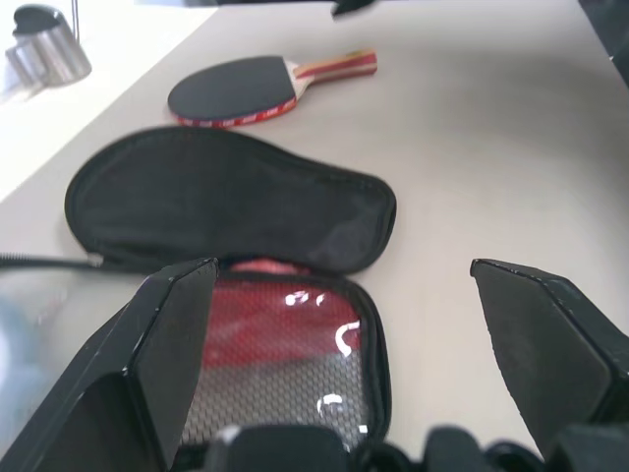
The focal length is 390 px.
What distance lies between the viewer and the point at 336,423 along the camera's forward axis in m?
0.187

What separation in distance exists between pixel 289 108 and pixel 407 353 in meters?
0.295

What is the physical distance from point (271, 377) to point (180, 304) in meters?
0.144

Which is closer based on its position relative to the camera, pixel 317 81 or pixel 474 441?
pixel 474 441

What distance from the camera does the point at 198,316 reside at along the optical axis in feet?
0.286

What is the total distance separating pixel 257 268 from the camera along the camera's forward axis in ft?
0.845

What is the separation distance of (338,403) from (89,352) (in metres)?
0.154

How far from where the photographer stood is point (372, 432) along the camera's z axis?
0.182 m

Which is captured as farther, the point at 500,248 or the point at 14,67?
the point at 14,67

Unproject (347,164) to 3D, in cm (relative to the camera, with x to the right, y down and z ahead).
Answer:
(2.6, -6.3, 32.8)

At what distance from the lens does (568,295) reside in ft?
0.238

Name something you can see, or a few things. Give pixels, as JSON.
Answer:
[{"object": "mesh pocket", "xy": [286, 345]}]

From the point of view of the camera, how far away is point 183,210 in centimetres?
30.5

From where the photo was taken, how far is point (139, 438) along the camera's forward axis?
6.5cm

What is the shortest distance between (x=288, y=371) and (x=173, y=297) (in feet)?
0.484

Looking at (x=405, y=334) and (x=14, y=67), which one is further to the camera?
(x=14, y=67)

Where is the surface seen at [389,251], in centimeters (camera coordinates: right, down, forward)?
(4.8, 0.8, 25.7)

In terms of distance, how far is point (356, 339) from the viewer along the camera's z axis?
0.700 ft
